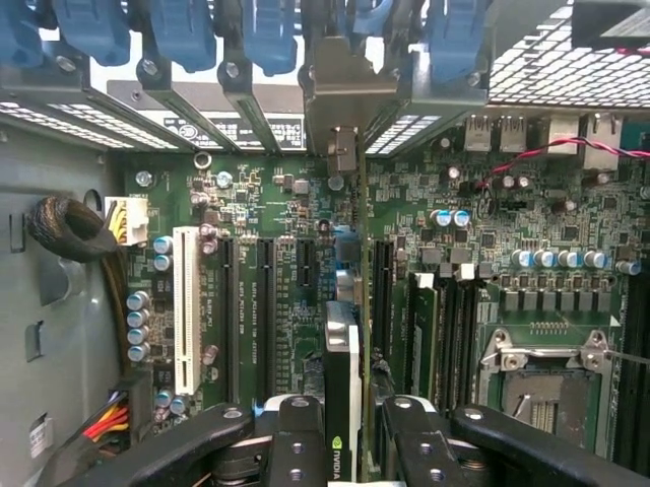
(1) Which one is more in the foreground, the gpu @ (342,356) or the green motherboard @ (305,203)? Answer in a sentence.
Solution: Comparing how far the gpu @ (342,356) and the green motherboard @ (305,203) are from the camera, the nearer is the gpu.
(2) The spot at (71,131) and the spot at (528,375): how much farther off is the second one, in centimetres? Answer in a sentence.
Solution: Taking the spot at (71,131) as the reference, the spot at (528,375) is farther away by 7.0 centimetres.
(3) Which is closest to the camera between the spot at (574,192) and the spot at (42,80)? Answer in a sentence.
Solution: Looking at the spot at (574,192) and the spot at (42,80), the camera sits closer to the spot at (42,80).
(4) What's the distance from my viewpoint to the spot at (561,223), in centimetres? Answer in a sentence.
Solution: The z-distance from the camera to the spot at (561,223) is 21.6 centimetres.
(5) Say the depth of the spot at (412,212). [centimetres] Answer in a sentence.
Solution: The range from the camera to the spot at (412,212) is 21.3 centimetres.
